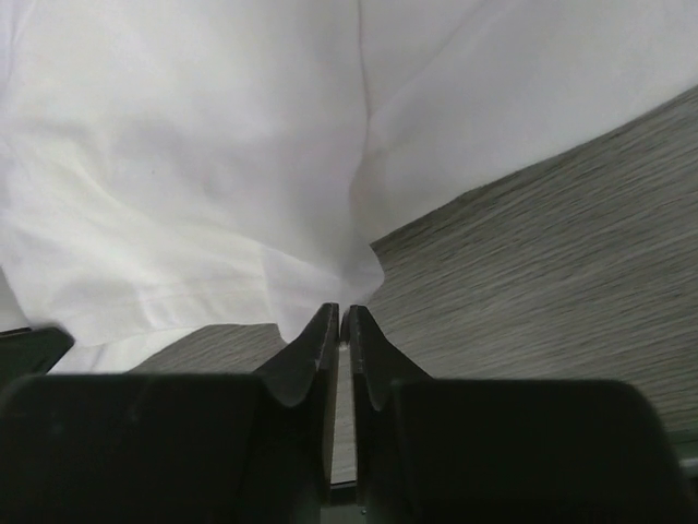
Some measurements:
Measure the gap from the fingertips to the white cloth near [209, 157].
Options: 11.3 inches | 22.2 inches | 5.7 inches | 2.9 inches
2.9 inches
